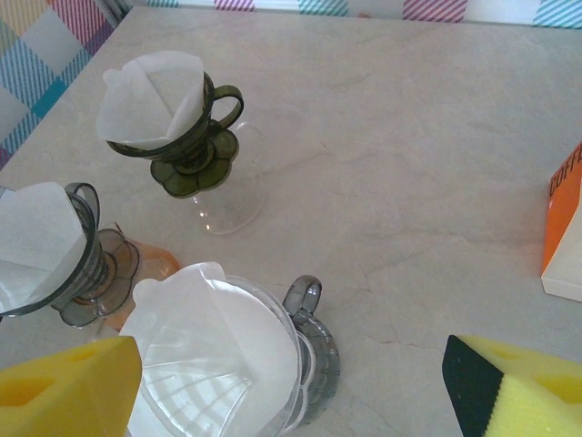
### State the lateral offset of the dark green dripper at (191, 146) with respect to the gripper tips.
a) 8.7 cm left b) 8.7 cm right
a) 8.7 cm left

### Relative to the gripper, is the grey dripper at (86, 264) on the left?
a) Yes b) No
a) Yes

### So is the small orange-and-white box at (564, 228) left of the fingers, or right of them?
a) left b) right
b) right

### Robot self-check: advance 51 cm in gripper direction; still short of the dark green dripper at (191, 146)?
a) Yes b) No
b) No

